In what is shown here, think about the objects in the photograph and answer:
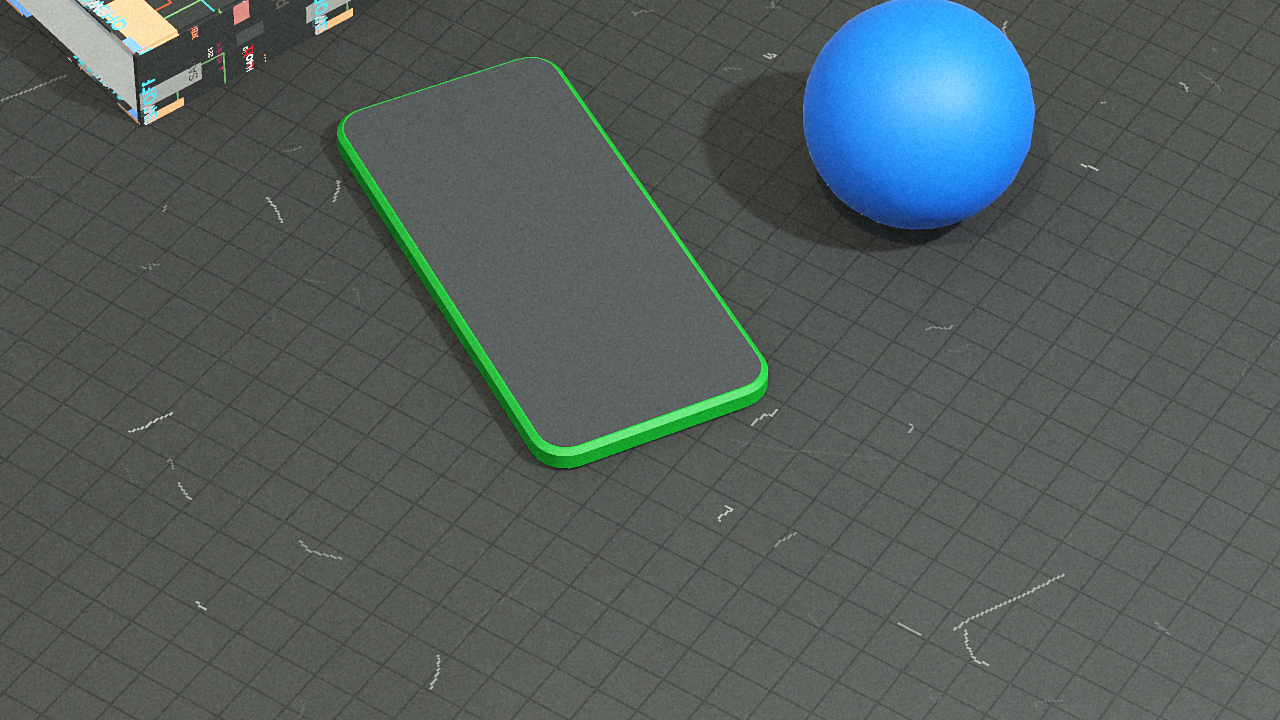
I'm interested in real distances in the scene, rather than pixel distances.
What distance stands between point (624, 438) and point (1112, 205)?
0.176m

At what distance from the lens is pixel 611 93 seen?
1.257 meters

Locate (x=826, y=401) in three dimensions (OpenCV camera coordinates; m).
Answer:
(0.052, 0.012, 1.175)

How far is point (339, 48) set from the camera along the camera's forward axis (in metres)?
1.266

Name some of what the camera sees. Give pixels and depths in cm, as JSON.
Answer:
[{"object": "ball", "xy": [918, 113], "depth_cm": 117.3}]

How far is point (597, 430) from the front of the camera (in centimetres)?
115.3

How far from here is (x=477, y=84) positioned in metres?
1.246

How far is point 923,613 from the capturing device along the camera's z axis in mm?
1123

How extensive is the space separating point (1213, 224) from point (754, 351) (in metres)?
0.150

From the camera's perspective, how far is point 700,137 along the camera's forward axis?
124.5 centimetres

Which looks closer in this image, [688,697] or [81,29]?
[688,697]

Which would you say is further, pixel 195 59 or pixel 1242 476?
pixel 195 59

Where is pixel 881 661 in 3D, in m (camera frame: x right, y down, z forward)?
(0.064, 0.080, 1.112)

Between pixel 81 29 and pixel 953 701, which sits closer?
pixel 953 701

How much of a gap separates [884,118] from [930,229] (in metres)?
0.057

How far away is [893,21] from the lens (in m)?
1.186

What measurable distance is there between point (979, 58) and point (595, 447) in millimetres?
156

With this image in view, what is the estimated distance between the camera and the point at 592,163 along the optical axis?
1.224 m
